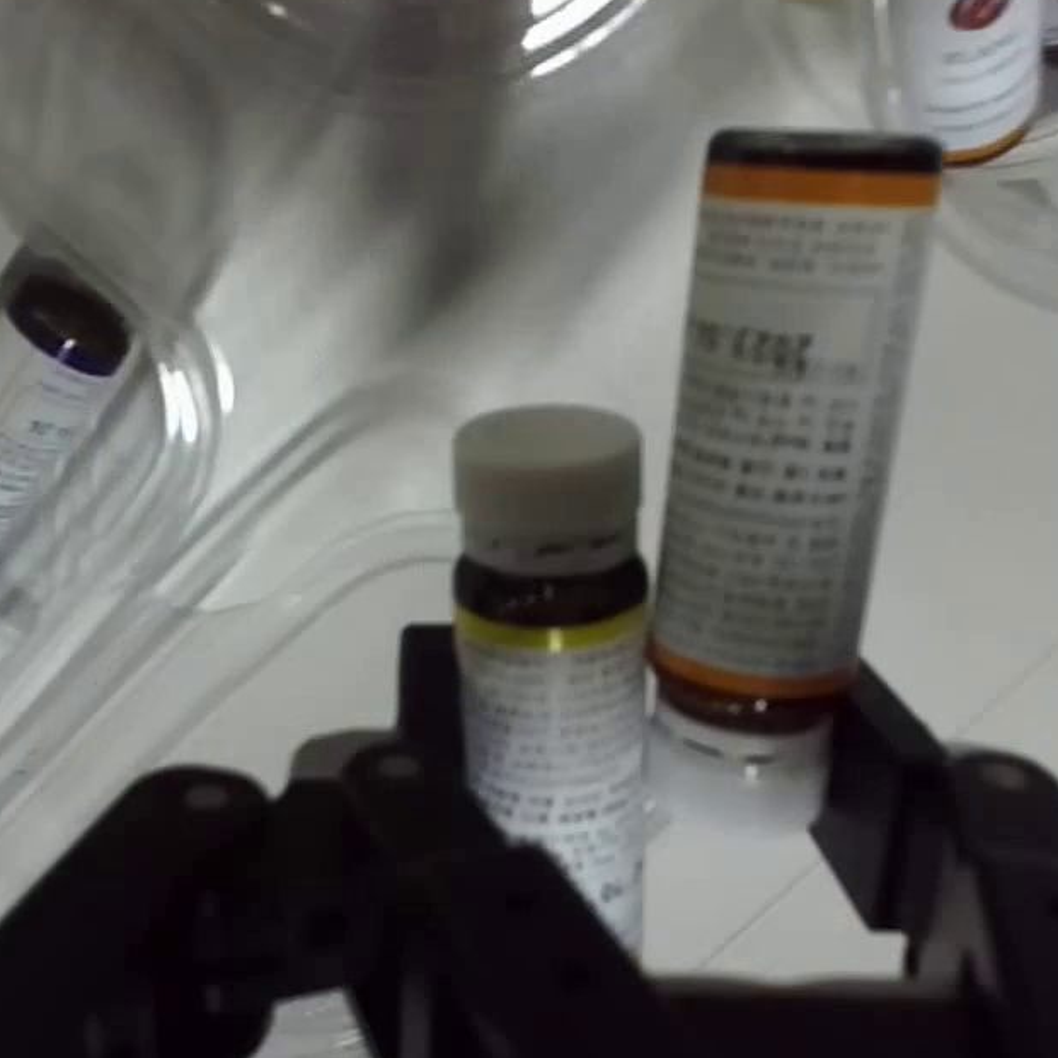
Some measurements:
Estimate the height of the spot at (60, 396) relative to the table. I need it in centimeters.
2.1 centimeters

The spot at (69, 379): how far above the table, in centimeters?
2.1 centimeters

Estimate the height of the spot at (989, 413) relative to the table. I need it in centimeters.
0.0 centimeters

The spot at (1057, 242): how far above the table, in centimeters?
2.7 centimeters

